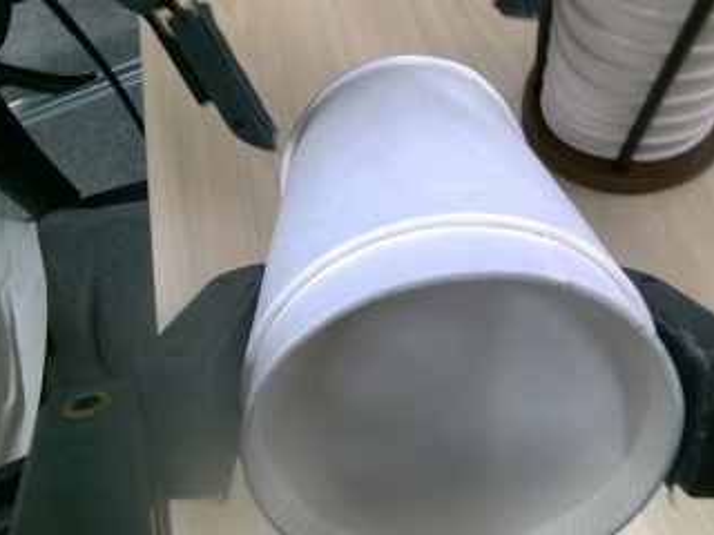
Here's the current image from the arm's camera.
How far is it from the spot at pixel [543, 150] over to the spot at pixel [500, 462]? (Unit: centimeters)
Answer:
21
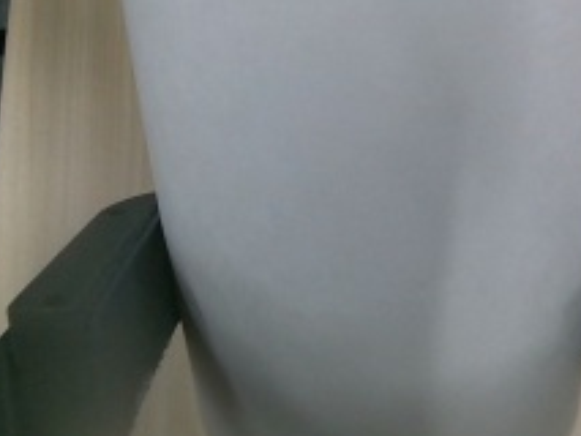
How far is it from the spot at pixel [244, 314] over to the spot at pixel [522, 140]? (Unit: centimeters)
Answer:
4
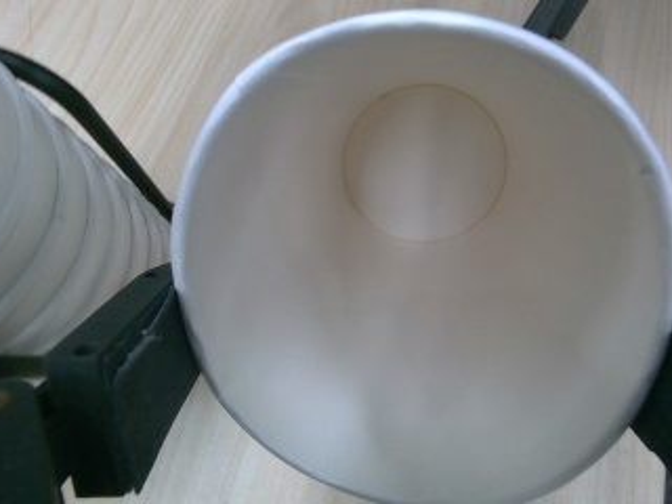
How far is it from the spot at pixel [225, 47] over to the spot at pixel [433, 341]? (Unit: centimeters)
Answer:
26
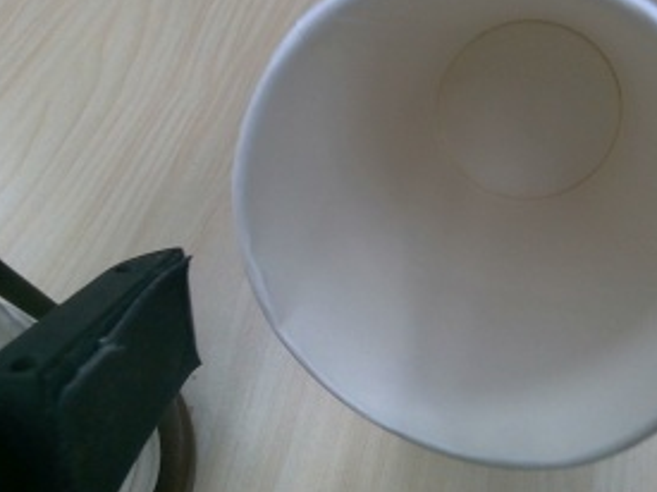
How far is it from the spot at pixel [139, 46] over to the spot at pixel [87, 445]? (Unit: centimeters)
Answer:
32
